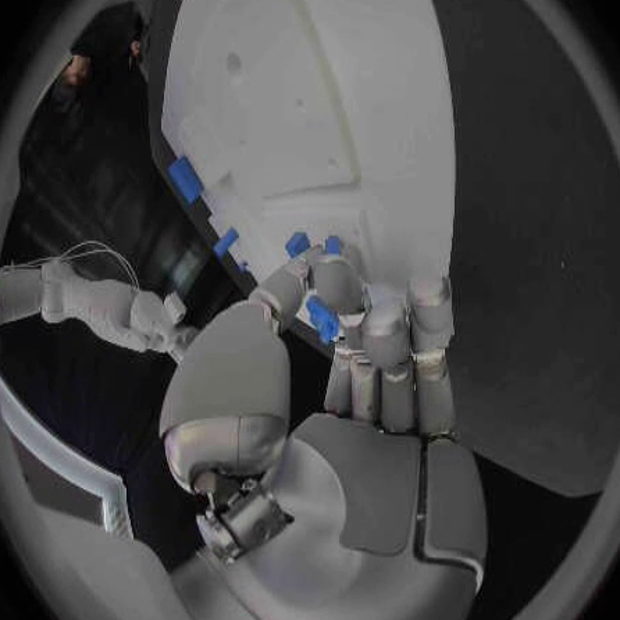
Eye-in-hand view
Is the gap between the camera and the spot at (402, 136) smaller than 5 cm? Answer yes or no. No
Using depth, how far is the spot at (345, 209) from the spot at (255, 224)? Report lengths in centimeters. 14.5 cm
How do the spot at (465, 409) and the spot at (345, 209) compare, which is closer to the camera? The spot at (345, 209)
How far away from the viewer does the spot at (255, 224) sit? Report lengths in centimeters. 22.2 cm
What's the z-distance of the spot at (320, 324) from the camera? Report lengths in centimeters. 24.5 cm
